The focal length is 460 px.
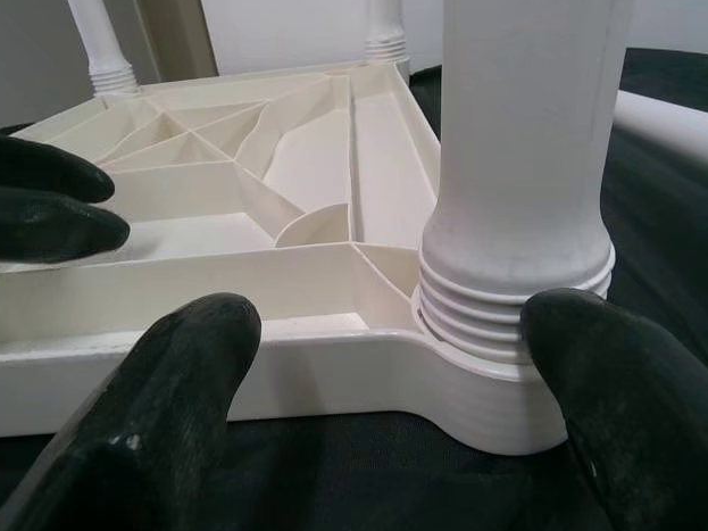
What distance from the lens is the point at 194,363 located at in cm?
6.9

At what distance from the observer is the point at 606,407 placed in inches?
2.76

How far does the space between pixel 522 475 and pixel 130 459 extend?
0.329 feet

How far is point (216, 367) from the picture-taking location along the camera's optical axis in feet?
0.245

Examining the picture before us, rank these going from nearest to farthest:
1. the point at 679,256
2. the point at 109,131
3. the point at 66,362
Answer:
the point at 66,362
the point at 679,256
the point at 109,131

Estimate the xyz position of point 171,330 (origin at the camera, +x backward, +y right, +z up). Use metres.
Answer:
(-0.074, -0.029, -0.010)

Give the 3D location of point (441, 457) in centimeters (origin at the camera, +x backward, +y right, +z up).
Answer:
(-12.7, 2.4, -5.3)

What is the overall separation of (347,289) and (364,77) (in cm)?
38.0

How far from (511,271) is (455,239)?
0.014 meters

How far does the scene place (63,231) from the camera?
0.149m

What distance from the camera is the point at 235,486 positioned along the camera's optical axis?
127mm

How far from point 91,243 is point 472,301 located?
128mm

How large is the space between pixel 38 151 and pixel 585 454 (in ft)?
0.771

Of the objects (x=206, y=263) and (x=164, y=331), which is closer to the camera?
(x=164, y=331)

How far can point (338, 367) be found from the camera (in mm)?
133

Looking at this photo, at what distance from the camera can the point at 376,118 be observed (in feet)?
1.319

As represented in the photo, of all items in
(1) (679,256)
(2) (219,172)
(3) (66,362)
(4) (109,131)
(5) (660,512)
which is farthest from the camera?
(4) (109,131)

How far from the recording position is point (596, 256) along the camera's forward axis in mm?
101

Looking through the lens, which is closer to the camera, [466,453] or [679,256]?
[466,453]

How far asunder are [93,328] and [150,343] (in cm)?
12.7

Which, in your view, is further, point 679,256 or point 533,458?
point 679,256

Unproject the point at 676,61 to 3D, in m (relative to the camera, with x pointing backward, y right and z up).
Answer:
(-0.488, 0.344, 0.217)

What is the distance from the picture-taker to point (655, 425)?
62 millimetres
